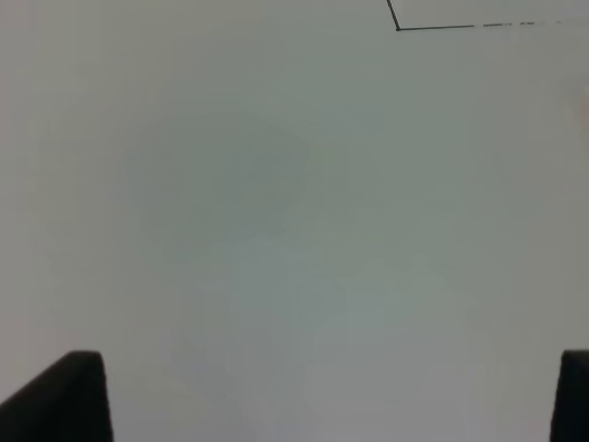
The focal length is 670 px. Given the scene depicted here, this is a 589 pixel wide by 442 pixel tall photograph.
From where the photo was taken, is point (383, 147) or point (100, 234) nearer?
point (100, 234)

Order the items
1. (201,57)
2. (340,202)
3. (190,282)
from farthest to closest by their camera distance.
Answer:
(201,57), (340,202), (190,282)

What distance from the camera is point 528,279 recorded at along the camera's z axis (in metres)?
0.386

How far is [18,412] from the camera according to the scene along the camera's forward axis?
0.102m

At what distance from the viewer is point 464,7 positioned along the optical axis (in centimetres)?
52.7

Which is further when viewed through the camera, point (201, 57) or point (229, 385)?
point (201, 57)

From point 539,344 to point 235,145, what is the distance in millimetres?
215

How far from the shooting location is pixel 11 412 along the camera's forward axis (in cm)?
10.2

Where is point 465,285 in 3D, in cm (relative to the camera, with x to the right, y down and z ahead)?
(9.7, 3.6, 38.2)

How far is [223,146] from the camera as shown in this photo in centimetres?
43.0

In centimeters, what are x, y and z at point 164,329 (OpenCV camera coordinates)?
(-6.7, 5.6, 35.4)

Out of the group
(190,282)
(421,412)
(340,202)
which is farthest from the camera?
(340,202)

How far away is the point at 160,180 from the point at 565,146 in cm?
26.5

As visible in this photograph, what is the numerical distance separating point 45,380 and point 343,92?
1.245 ft

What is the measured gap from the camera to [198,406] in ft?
1.088

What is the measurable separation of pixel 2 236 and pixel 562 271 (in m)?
0.316

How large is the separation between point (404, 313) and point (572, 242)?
0.119 meters

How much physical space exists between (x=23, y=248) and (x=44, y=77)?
135 millimetres

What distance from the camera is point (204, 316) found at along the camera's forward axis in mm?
360

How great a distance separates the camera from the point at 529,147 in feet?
1.463

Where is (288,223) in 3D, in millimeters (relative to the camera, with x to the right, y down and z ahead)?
(-4, 2, 398)

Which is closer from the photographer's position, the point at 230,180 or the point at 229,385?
the point at 229,385

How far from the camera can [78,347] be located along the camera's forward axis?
0.344 meters
